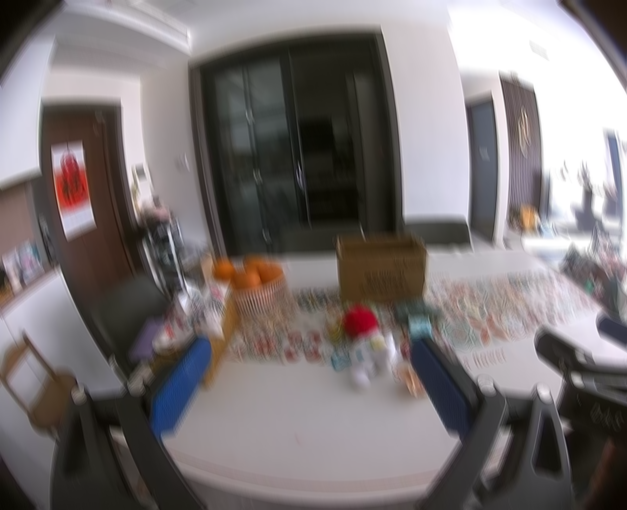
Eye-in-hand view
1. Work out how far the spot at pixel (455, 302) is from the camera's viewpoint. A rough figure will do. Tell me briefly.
0.6 metres, roughly.
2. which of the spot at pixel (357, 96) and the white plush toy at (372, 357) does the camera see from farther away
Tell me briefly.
The spot at pixel (357, 96).
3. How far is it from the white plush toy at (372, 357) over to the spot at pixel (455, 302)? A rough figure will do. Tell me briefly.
Best guess: 0.4 metres.
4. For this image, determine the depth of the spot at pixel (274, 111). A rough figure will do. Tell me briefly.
1.6 metres.
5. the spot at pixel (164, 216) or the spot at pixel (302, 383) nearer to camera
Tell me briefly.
It's the spot at pixel (302, 383).
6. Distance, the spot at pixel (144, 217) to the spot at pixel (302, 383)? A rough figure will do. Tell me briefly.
I'd say 2.0 metres.
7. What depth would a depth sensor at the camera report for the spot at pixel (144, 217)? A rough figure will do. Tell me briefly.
Somewhere near 1.7 metres.
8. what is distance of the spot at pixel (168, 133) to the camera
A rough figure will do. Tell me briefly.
Roughly 1.6 metres.
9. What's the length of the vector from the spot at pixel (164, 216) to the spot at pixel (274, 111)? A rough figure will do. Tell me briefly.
About 1.2 metres.
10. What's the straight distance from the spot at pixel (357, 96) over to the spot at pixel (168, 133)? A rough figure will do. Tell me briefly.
I'd say 1.6 metres.
